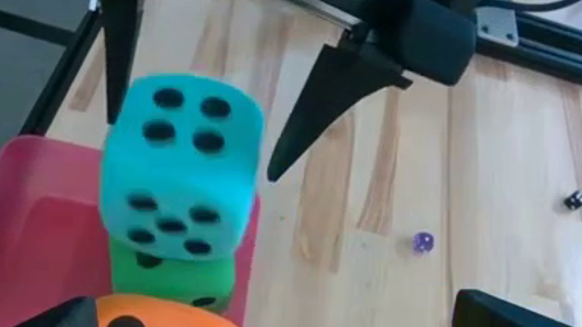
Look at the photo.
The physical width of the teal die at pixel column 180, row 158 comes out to 7.6 centimeters.
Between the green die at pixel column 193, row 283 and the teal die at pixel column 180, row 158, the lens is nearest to the teal die.
